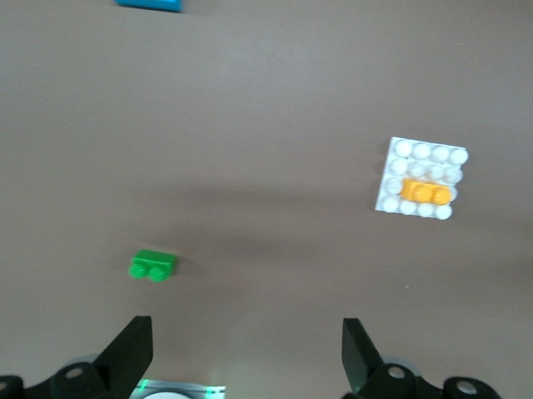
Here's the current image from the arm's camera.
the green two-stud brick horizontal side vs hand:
Left
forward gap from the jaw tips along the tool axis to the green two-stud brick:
14.6 inches
